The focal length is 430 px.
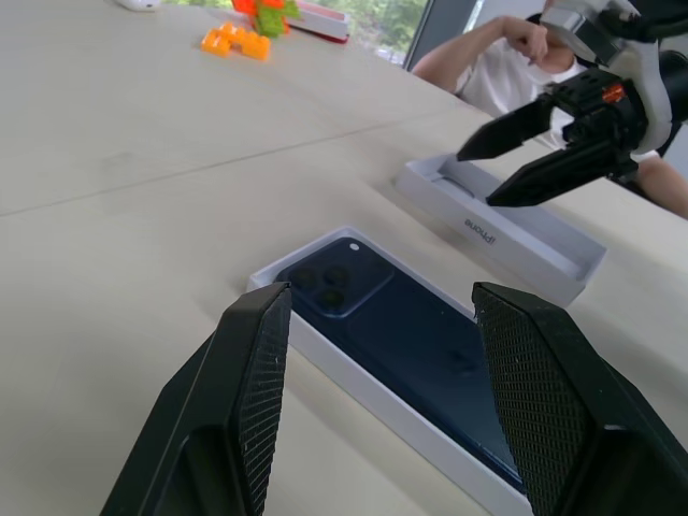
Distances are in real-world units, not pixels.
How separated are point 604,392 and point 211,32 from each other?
1.889 ft

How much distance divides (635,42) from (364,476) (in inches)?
10.70

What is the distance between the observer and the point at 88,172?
0.26 metres

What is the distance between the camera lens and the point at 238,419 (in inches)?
2.39

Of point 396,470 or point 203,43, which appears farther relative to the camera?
point 203,43

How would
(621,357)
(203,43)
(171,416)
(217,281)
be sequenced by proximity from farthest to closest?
(203,43) > (621,357) > (217,281) > (171,416)

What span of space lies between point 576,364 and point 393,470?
0.14m

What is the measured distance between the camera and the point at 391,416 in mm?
193

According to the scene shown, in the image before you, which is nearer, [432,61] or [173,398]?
[173,398]

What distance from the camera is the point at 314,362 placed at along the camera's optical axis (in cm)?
20.8

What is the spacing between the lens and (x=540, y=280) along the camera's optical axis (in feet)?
1.07

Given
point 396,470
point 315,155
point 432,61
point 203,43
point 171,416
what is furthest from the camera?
point 432,61

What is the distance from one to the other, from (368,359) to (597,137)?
0.19 meters

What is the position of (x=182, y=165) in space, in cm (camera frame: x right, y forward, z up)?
(-11.8, 29.9, 7.0)

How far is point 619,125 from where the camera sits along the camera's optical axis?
0.815 feet

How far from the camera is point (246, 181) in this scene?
0.31 meters

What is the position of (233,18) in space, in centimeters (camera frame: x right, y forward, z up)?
(-16.7, 60.5, 35.7)

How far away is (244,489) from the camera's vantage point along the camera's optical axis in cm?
6.5

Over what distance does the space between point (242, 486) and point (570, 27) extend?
0.941 ft

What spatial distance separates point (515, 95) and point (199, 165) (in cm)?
86.2

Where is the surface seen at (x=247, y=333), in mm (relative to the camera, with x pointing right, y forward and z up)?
(-17, 73, -12)

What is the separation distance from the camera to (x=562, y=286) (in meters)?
0.32

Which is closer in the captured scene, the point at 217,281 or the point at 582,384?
the point at 582,384
